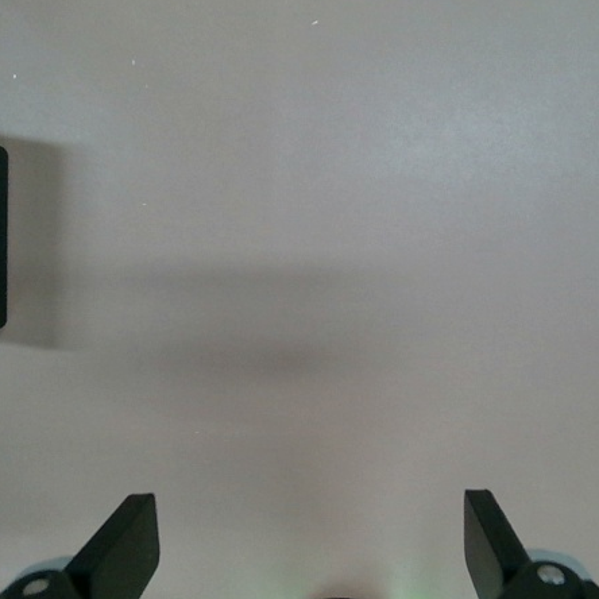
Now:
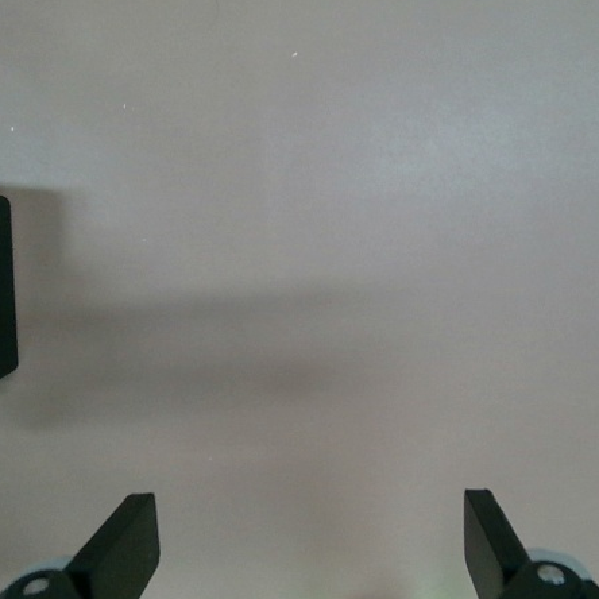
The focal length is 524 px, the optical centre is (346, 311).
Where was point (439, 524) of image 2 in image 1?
[422, 515]
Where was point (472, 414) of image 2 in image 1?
[466, 409]
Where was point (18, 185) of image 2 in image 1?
[17, 136]
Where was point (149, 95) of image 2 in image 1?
[159, 52]
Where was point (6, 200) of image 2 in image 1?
[3, 150]
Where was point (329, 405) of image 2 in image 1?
[322, 388]
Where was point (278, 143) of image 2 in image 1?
[290, 115]
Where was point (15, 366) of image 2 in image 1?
[3, 323]
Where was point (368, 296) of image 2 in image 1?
[371, 280]
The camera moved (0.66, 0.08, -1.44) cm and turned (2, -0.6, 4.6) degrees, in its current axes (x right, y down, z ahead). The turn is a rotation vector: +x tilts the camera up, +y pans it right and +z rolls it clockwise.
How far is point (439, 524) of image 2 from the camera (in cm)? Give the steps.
Same point in image 1: (422, 515)
Lens distortion: small
Corrected for the turn = (422, 515) rotated by (-2, 0.6, -4.6) degrees = (446, 530)
Disparity in x = 446 − 439 = 7 px, too small to triangulate
Depth ≈ 67.5 cm
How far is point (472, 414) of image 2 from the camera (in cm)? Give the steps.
Same point in image 1: (466, 409)
Lens distortion: small
Corrected for the turn = (466, 409) rotated by (-2, 0.6, -4.6) degrees = (481, 418)
Disparity in x = 481 − 472 = 9 px, too small to triangulate
Depth ≈ 64.7 cm
